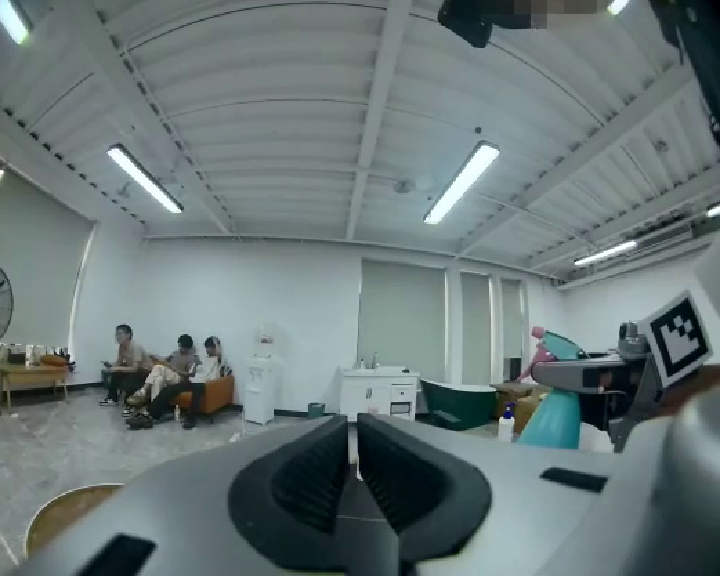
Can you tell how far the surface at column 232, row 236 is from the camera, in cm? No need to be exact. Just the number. 303
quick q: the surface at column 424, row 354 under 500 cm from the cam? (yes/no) Yes
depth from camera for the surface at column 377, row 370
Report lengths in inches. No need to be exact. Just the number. 107
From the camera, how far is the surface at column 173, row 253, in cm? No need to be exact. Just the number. 278
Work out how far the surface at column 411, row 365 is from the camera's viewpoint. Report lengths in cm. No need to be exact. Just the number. 310
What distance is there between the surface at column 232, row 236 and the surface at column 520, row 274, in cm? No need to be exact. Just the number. 545
